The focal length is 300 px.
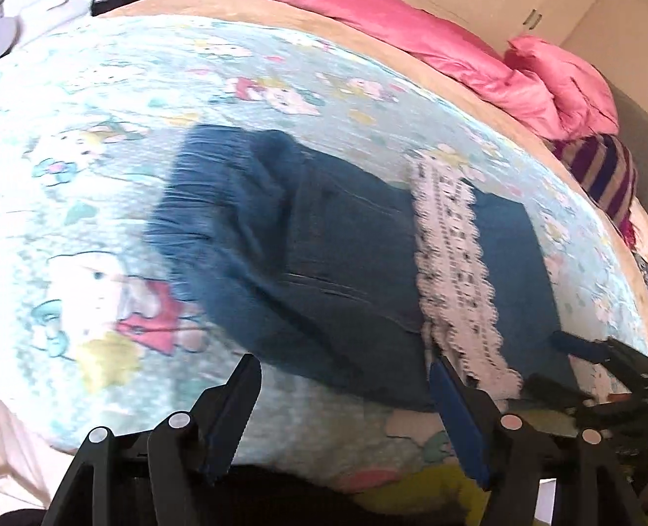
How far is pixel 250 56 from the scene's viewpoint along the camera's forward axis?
357 millimetres

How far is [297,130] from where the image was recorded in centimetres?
28.0

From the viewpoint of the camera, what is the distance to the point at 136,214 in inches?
6.60

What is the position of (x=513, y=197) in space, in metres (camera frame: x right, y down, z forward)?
(0.278, -0.103, 0.378)

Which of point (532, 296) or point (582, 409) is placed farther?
point (532, 296)

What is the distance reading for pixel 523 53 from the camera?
65.2 centimetres

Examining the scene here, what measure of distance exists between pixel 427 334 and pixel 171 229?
15.8 centimetres

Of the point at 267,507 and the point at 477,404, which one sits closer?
the point at 477,404

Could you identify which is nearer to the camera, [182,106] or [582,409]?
[582,409]

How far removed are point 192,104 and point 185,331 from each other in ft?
0.767

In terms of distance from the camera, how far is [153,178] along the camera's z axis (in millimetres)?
187

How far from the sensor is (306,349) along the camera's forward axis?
138 mm

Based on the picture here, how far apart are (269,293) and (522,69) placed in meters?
1.133

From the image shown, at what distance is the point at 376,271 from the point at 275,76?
0.307m

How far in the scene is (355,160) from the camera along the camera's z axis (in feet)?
0.925

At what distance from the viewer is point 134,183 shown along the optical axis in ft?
0.588

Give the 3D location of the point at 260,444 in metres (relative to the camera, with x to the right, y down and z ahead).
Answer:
(-0.033, 0.089, 0.127)

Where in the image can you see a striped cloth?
[603, 172]
